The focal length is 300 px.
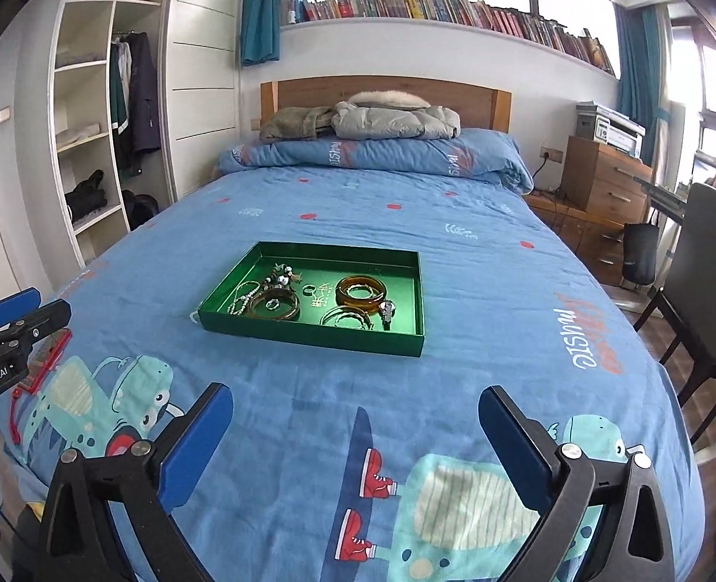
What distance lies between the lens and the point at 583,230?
4.341ft

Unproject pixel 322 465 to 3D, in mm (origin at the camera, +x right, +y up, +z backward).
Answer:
(-32, -158, -235)

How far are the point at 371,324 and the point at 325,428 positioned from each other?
160 mm

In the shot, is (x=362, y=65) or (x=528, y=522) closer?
(x=528, y=522)

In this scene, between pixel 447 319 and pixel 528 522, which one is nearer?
pixel 528 522

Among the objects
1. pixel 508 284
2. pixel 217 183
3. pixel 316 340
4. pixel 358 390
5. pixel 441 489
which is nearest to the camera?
pixel 441 489

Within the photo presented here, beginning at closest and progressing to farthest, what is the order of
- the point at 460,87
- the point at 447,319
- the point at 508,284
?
1. the point at 447,319
2. the point at 508,284
3. the point at 460,87

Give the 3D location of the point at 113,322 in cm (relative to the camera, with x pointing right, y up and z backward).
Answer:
(-42.5, -5.0, -38.4)

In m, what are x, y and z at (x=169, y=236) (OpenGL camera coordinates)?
(-0.504, 0.150, -0.672)

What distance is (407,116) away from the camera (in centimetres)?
119.6

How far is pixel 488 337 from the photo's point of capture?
0.376m

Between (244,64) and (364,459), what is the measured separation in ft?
7.279

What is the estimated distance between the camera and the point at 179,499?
60 mm

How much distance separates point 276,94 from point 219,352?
1.865 meters

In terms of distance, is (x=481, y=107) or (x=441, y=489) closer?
(x=441, y=489)

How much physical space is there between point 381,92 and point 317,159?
0.506m

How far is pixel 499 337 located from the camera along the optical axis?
0.377 meters

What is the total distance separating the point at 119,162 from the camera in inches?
38.74

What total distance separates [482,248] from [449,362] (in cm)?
37.9

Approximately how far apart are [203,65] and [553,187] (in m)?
2.363

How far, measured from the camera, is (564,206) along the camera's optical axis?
1311 millimetres

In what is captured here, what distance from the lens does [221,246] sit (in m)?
0.597

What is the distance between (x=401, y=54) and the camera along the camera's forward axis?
135.3 centimetres
